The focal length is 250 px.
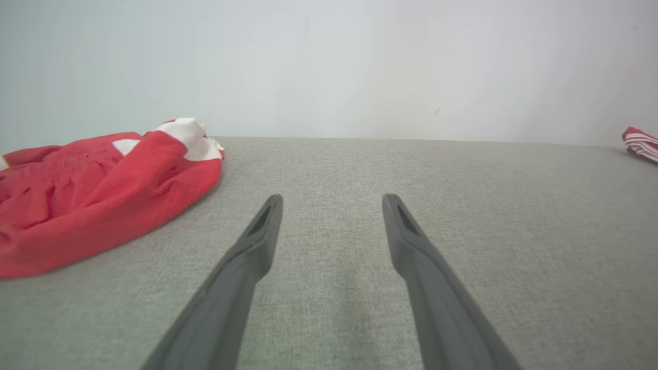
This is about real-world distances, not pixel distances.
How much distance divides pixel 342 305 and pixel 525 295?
0.113 metres

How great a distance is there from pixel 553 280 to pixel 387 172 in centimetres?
15.7

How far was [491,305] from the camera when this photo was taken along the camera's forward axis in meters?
0.143

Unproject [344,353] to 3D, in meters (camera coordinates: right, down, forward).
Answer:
(0.007, 0.078, 0.122)

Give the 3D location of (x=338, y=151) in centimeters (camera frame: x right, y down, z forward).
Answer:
(1.0, -5.4, 31.0)

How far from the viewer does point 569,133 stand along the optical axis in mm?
556

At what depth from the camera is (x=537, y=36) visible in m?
0.447

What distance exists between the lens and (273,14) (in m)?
0.403

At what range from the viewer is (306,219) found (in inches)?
7.70

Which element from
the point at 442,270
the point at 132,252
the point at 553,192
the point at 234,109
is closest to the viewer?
the point at 442,270

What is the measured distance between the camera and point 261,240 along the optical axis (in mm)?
81

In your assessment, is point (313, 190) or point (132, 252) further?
point (313, 190)

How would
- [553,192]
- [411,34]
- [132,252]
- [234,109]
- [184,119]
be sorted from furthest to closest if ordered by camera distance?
[234,109] > [411,34] > [553,192] > [184,119] > [132,252]

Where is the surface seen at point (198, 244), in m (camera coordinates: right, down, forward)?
(-0.093, 0.035, 0.172)

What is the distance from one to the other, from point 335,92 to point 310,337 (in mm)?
441

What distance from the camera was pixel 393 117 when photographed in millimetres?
510

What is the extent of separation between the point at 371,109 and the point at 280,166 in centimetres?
30.2

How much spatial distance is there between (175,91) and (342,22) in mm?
325

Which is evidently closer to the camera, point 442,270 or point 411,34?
point 442,270

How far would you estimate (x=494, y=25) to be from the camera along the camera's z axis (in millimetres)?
434

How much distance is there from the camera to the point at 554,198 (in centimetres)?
23.6

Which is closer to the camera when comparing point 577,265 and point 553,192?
point 577,265

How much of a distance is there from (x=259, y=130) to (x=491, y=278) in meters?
0.461
